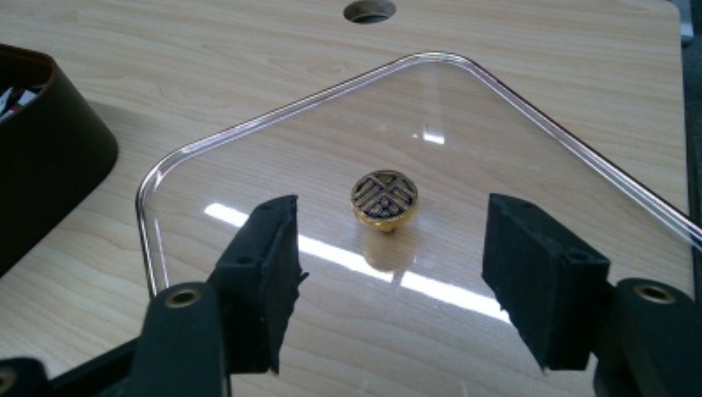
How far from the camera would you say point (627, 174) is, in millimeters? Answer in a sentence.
The distance between the lens and point (627, 174) is 205 mm.
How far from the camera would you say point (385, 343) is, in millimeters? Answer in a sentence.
The distance between the lens and point (385, 343) is 170 mm.
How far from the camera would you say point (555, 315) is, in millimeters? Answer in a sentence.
The distance between the lens and point (555, 315) is 71 mm.
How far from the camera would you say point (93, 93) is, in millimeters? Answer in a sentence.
The distance between the lens and point (93, 93) is 319 mm.
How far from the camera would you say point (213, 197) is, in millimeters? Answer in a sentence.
The distance between the lens and point (213, 197) is 235 mm.
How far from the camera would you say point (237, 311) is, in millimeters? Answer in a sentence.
The distance between the lens and point (237, 311) is 71 mm.
